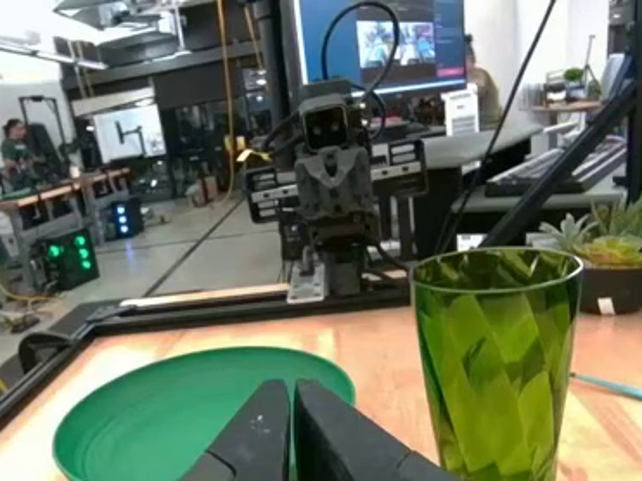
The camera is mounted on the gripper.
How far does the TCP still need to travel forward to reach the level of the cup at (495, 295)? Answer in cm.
Approximately 16 cm.
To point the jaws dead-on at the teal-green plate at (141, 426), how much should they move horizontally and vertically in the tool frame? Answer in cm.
Left 10 cm; down 21 cm.
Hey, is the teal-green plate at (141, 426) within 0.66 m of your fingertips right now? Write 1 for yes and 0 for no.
1
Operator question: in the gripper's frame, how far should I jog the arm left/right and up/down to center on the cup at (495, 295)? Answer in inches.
Right 5 in; down 1 in.
